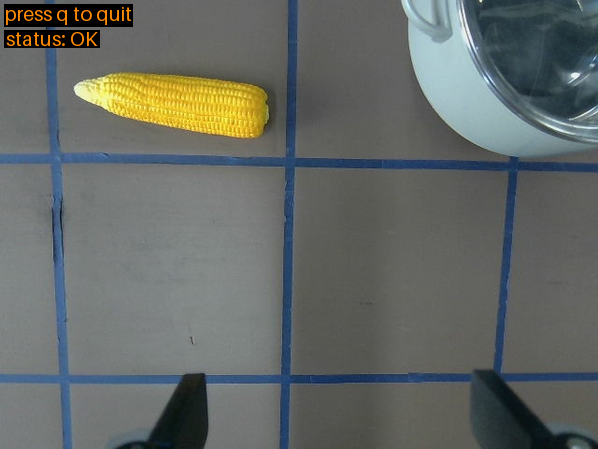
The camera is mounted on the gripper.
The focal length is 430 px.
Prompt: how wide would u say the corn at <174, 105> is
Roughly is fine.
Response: ~2 inches

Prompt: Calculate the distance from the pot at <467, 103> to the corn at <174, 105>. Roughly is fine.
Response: ~10 inches

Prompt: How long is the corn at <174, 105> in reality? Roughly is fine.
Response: ~7 inches

